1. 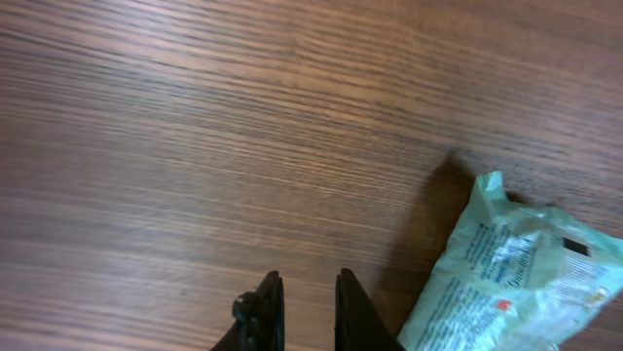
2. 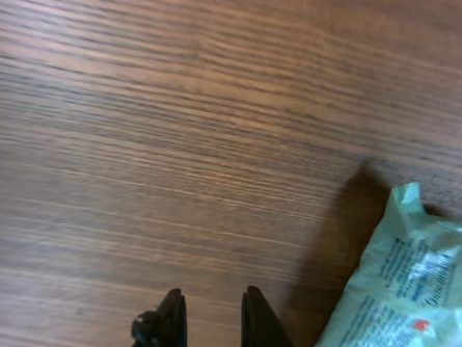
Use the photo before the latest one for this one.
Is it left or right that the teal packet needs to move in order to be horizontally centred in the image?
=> left
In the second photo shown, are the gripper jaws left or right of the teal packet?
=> left
